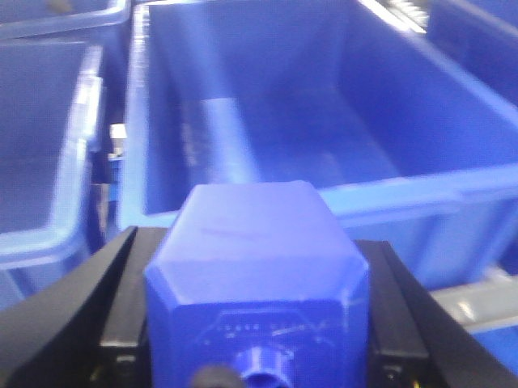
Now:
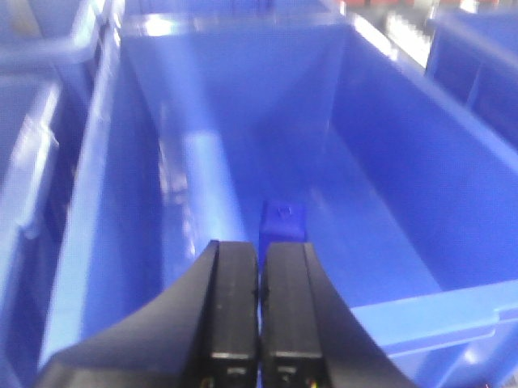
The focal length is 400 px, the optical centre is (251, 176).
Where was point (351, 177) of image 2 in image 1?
[261, 135]
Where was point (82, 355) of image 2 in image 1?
on the gripper
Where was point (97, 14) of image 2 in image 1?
out of view
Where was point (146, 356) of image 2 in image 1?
on the gripper
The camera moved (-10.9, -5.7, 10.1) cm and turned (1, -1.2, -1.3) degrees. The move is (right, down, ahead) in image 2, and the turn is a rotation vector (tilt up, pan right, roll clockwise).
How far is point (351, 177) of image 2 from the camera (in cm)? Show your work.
In image 1: (261, 135)
Lens distortion: small
Without the rotation = (261, 135) rotated by (-1, 1.2, 1.3) degrees = (270, 142)
Disparity in x = 270 − 351 = -81 px
Pixels from centre = 270 − 251 = 19 px
Depth = (focal length × move right − pixels from centre × move ahead) ÷ disparity = (400 × (-10.9) − 19 × 10.1) ÷ (-81) = (-4360 − 191.9) ÷ (-81) = -4551.9 ÷ (-81) = 56.2 cm
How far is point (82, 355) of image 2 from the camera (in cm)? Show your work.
In image 1: it moves with the camera, so can't triangulate
Estimated depth ≈ 6.1 cm
